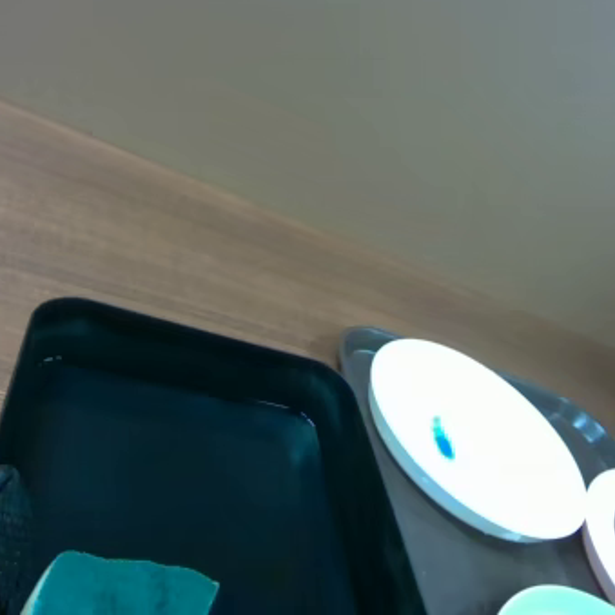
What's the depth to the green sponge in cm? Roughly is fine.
21 centimetres
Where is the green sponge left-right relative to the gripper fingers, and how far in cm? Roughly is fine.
8 centimetres to the left
